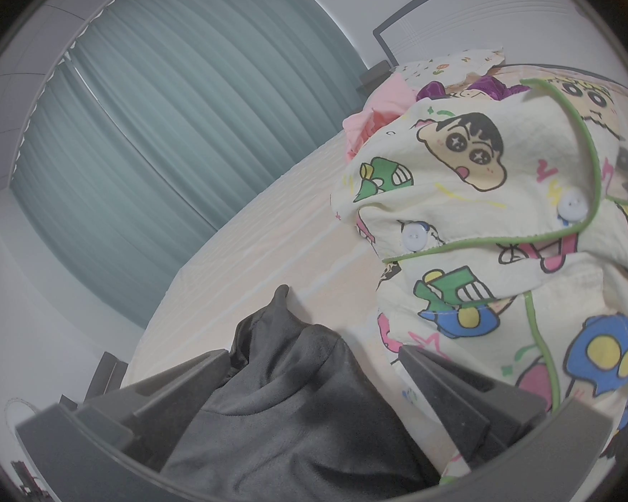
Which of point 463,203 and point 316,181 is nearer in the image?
point 463,203

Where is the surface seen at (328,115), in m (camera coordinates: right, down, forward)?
(0.109, -1.001, 1.200)

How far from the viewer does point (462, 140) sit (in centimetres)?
6.6

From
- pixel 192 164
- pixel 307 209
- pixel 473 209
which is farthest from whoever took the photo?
pixel 192 164

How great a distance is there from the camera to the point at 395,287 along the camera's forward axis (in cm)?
11.2

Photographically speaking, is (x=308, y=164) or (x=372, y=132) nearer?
(x=372, y=132)

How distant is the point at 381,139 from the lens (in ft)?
0.407

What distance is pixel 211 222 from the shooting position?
1.314m

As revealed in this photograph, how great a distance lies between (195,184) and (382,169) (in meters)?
1.441

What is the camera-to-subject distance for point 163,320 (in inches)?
20.12

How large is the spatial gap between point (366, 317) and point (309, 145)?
4.600ft

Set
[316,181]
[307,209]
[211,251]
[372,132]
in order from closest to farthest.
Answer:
[372,132] → [307,209] → [316,181] → [211,251]

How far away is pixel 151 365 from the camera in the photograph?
1.055 ft

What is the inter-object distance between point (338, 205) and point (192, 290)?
1.769ft

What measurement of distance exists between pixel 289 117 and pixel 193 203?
3.057 feet

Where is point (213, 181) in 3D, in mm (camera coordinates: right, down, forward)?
(-722, -504, 1193)

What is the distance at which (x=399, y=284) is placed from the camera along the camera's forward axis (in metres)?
0.110

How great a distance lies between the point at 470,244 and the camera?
0.071 meters

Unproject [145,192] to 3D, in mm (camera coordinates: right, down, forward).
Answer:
(-1267, -456, 1057)

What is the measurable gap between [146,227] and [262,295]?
1.605m

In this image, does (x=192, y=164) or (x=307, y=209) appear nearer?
(x=307, y=209)

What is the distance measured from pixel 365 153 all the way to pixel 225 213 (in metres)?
1.401

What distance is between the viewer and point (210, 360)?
71mm
